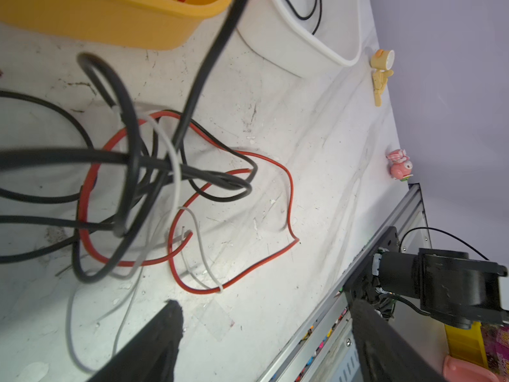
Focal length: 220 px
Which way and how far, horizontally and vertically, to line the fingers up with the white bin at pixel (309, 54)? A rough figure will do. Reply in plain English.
4 centimeters to the right and 10 centimeters up, then it's aligned.
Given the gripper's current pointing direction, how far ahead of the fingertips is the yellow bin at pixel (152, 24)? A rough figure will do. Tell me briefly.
Estimated 10 centimeters.
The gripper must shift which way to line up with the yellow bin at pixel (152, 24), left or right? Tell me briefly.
Confirmed: left.
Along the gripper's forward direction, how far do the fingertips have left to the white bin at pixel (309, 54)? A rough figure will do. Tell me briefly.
About 20 centimeters.
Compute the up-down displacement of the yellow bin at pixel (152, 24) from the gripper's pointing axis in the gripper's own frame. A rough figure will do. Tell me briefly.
Should be 11 centimeters up.
